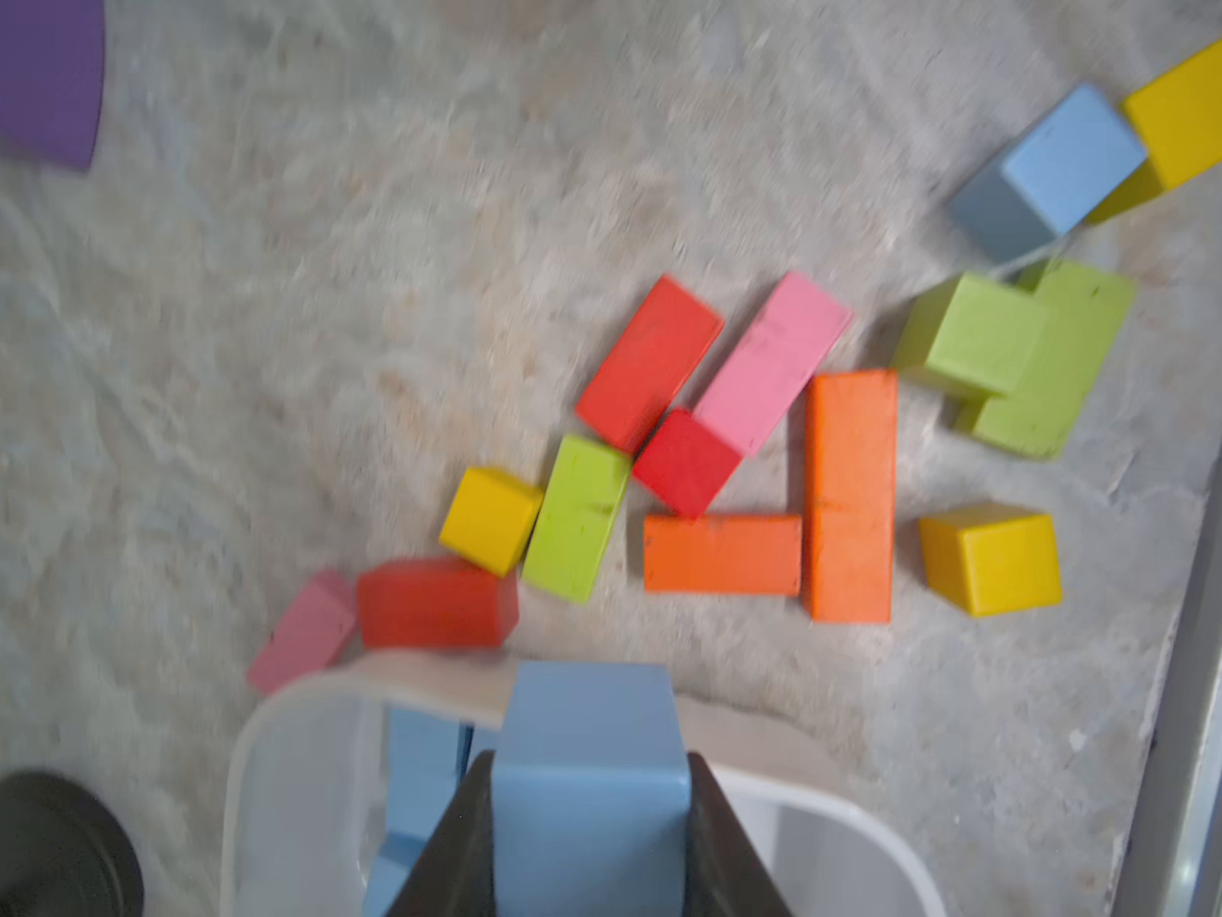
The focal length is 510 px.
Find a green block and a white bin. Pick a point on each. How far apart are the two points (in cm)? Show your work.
Green block: pixel (583, 491), depth ≈ 20.1 cm
White bin: pixel (304, 791), depth ≈ 21.3 cm
Offset in the image plane ≈ 16.5 cm
Depth offset = 21.3 - 20.1 = 1.2 cm
Straight-line distance = sqrt(offset in the image plane^2 + depth offset^2) = sqrt(16.5^2 + 1.2^2) = 16.5 cm
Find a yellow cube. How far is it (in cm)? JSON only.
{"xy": [991, 562], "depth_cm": 17.2}
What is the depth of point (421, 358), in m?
0.216
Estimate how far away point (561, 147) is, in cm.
20.1
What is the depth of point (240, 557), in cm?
23.7
